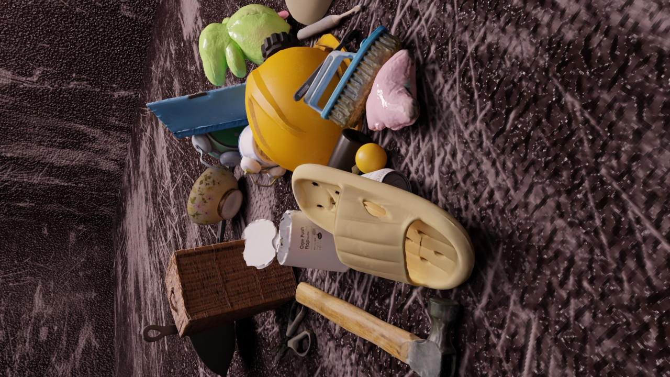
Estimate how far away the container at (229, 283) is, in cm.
79.9
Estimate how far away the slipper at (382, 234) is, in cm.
52.6
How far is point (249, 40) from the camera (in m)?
0.86
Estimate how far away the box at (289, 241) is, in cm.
66.8
